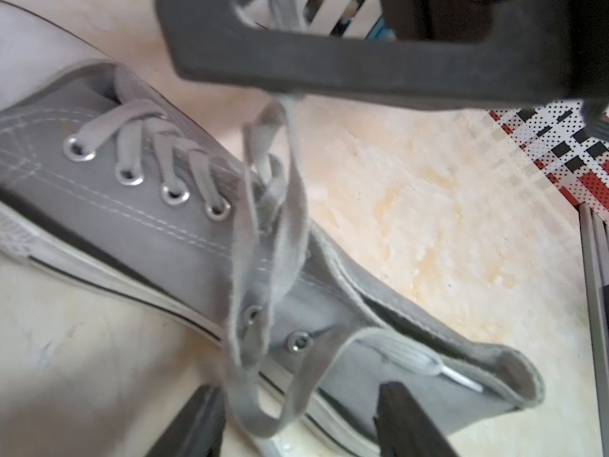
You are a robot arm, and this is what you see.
Depth to the spot at pixel (346, 225), please. I need it in inches. Tell me briefly.
Maybe 8.9 inches.
quick q: the spot at pixel (58, 329) farther from cam than the spot at pixel (597, 325)?
Nope.
Tell me the distance between the camera and the spot at pixel (207, 231). I need it in inches. Tell me briefly.
The spot at pixel (207, 231) sits about 4.7 inches away.
Which would the camera see as farther away: the spot at pixel (16, 223) or the spot at pixel (287, 16)? Tell me briefly.
The spot at pixel (16, 223), I'd say.
What's the depth to the spot at pixel (195, 356)? I need it in inches. Tell me briefly.
Close to 5.4 inches.
